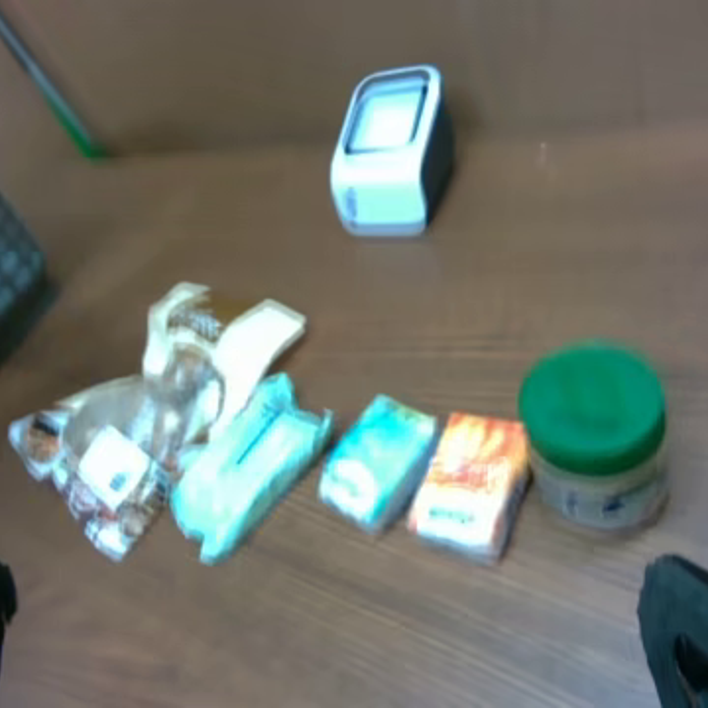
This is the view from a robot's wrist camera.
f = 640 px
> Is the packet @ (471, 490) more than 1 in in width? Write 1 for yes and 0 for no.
1
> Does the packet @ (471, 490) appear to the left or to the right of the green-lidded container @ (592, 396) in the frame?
left
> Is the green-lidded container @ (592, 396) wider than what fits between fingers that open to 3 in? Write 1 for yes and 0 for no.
0
